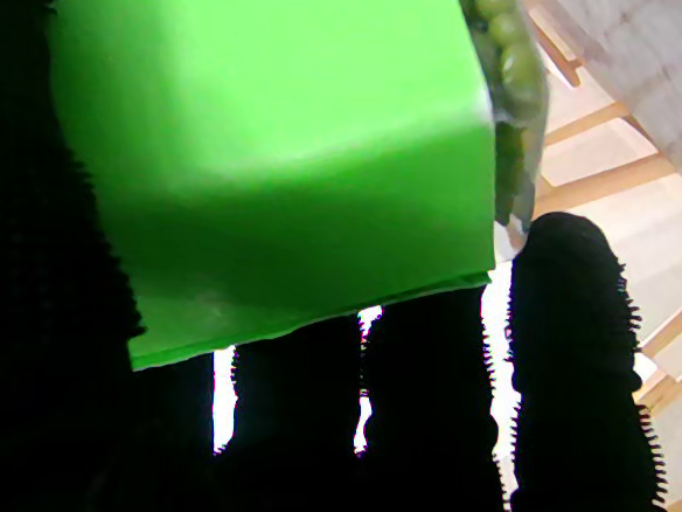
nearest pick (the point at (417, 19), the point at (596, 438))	The point at (417, 19).
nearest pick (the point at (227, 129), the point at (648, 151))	The point at (227, 129).
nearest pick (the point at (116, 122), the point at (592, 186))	The point at (116, 122).
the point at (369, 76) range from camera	7 cm.
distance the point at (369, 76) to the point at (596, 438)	7 cm.
